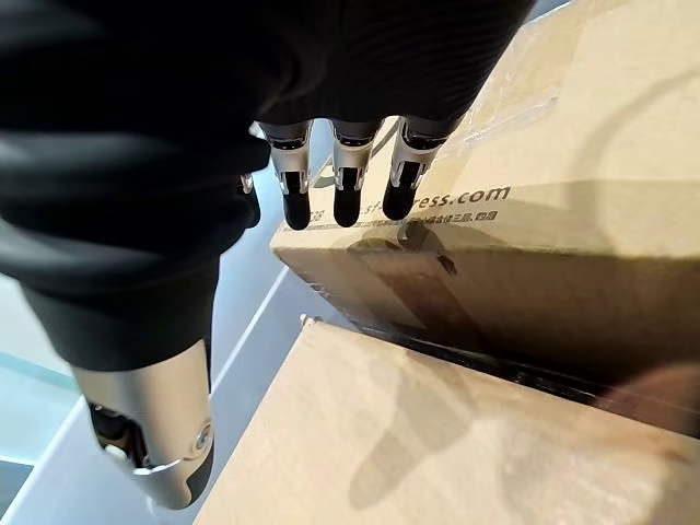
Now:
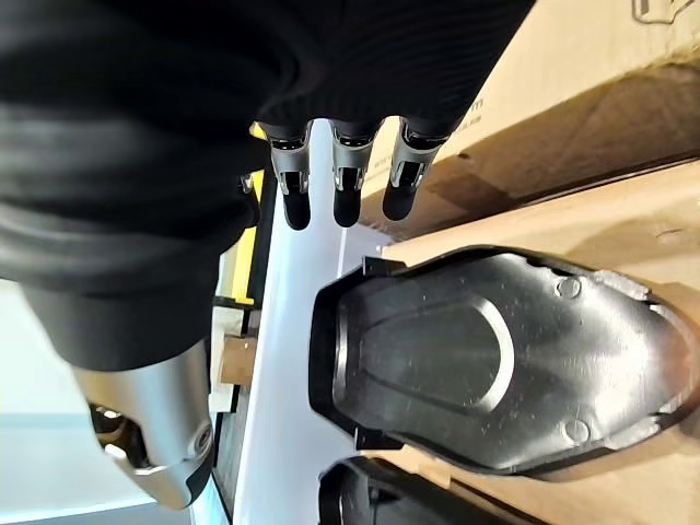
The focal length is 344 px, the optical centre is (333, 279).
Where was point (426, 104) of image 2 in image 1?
on the gripper
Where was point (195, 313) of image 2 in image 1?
on the gripper
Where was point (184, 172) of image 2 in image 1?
on the gripper
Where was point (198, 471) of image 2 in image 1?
on the gripper
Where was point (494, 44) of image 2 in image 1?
on the gripper
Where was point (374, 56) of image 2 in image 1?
on the gripper
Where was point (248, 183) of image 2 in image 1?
on the gripper
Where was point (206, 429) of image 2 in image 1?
on the gripper
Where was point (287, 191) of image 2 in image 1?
on the gripper
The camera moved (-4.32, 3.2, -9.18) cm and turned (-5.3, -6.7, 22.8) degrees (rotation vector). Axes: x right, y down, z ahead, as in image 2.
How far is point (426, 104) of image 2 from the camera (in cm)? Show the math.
In image 1: it moves with the camera, so can't triangulate
Depth ≈ 8.0 cm
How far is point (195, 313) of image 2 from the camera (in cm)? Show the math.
In image 1: it moves with the camera, so can't triangulate
Depth ≈ 6.2 cm
